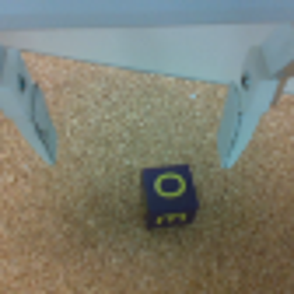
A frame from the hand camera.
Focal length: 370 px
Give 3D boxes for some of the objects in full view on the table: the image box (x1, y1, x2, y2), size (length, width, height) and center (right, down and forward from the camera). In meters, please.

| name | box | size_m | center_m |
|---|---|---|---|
| dark purple letter cube | [144, 164, 200, 228] | [0.037, 0.036, 0.034] | [0.015, 0.038, 0.273] |

